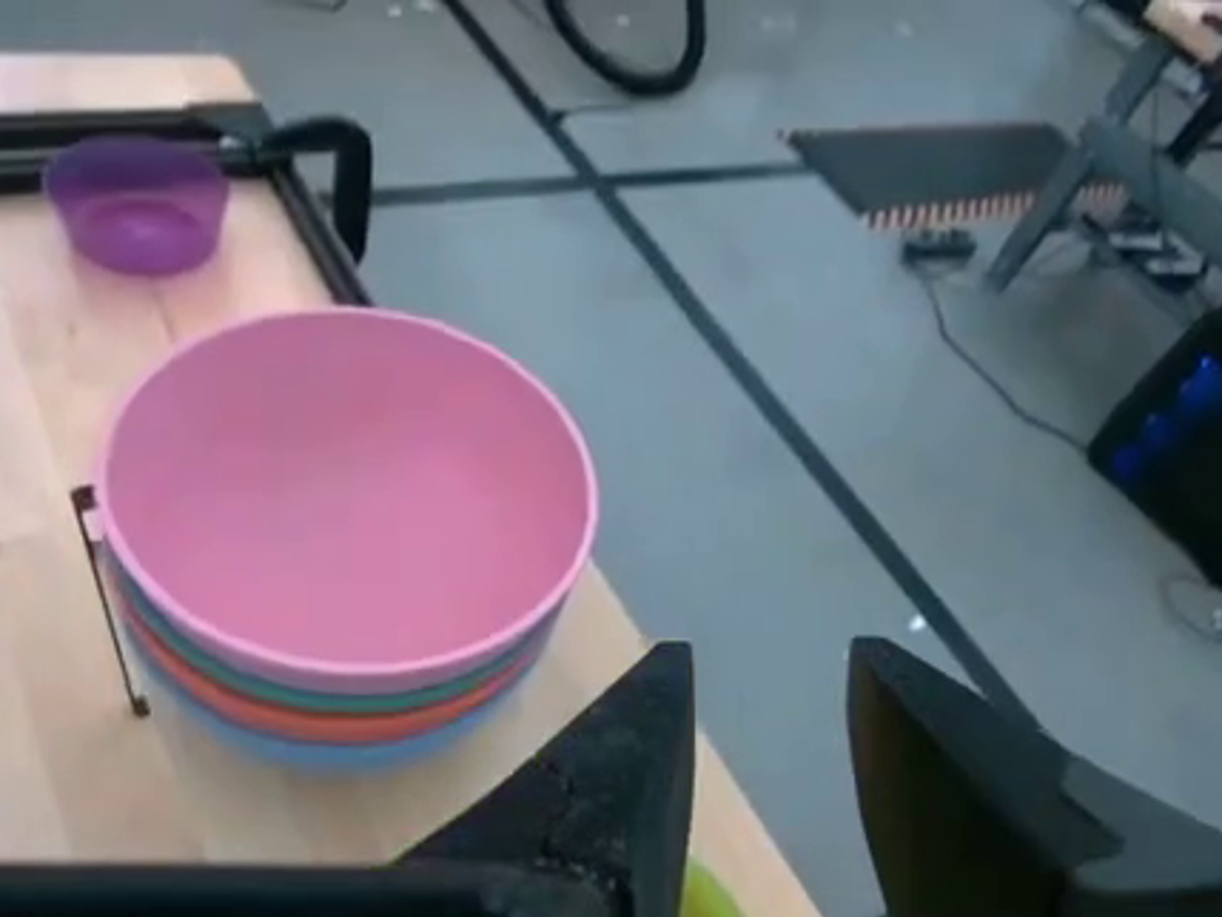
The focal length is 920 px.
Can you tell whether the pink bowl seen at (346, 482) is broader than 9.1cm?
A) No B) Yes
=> B)
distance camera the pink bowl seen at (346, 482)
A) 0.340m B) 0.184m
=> A)
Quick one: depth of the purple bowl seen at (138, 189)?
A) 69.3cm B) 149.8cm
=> A)
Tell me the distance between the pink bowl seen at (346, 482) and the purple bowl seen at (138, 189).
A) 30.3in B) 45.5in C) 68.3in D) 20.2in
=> D)
